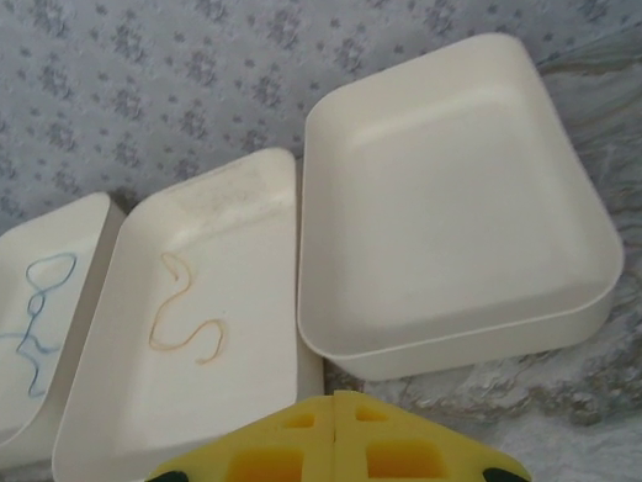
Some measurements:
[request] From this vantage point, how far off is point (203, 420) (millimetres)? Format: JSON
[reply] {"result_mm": 484}
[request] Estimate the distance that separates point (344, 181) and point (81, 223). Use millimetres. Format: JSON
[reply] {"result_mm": 426}
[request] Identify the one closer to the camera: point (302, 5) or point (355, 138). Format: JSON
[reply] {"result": "point (302, 5)"}
